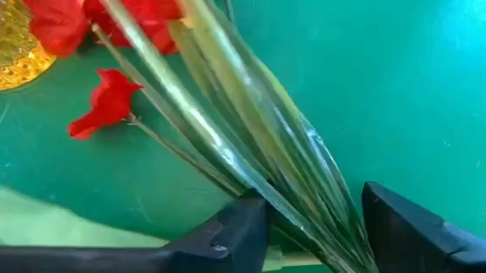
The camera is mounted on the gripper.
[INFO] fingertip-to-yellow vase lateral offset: left: 10.5 centimetres
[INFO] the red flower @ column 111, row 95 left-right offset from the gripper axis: left: 7.1 centimetres
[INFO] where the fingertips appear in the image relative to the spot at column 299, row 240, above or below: above
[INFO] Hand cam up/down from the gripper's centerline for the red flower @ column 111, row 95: up
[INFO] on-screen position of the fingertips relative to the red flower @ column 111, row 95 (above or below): below
